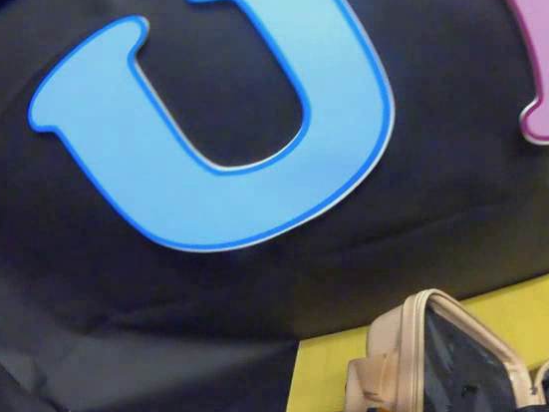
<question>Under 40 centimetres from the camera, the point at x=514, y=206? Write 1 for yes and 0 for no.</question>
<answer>1</answer>
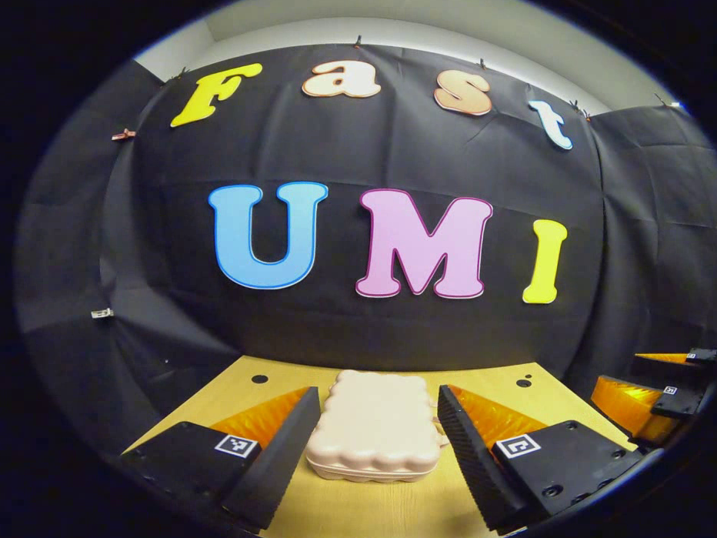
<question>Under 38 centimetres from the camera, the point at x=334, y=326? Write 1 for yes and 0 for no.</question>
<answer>0</answer>
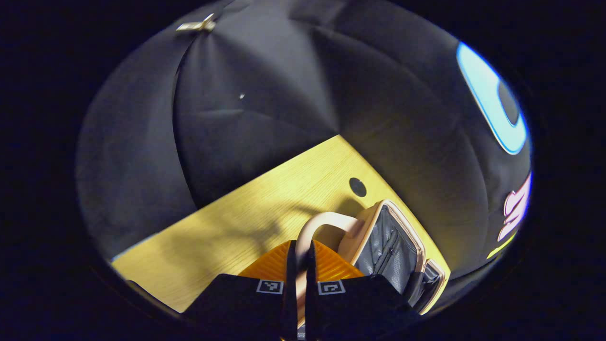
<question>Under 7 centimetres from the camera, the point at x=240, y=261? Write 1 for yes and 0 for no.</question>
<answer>0</answer>
